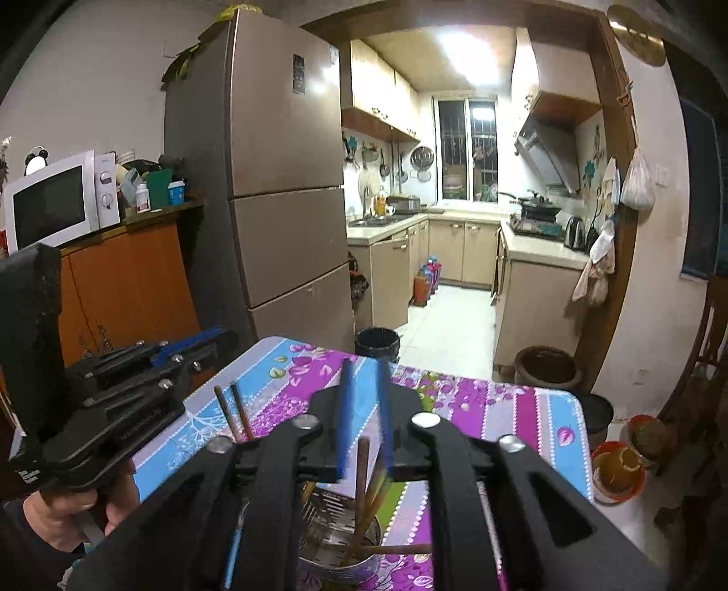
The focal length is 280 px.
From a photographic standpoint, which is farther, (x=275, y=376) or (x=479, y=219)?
(x=479, y=219)

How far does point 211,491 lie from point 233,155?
833 millimetres

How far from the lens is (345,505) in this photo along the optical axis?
20.7cm

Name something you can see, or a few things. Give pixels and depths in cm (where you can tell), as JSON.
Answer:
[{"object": "tall fridge", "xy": [282, 205], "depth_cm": 86.0}, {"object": "microwave", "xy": [55, 200]}, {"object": "round metal utensil holder", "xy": [339, 552]}, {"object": "orange cabinet", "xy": [123, 282]}, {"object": "floral cloth", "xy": [500, 404], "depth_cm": 45.5}]

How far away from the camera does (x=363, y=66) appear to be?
1.497 meters

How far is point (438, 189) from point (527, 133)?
58.92 inches

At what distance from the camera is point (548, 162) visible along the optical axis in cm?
161.1

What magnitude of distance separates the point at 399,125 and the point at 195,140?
6.664 ft

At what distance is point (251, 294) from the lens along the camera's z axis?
82.5 centimetres

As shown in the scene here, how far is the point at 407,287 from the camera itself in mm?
2044

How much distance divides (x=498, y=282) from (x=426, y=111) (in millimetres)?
2205

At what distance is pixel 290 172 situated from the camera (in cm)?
85.5

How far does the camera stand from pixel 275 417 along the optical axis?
0.458 m

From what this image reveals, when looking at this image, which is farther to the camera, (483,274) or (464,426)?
(483,274)

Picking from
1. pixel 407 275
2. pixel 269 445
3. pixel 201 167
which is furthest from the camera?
pixel 407 275

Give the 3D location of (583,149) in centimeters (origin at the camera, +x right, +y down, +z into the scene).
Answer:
(143.0, -99.0, 120.1)

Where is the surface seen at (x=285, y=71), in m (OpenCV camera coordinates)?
(-0.276, -0.793, 0.689)

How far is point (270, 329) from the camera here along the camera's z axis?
916mm
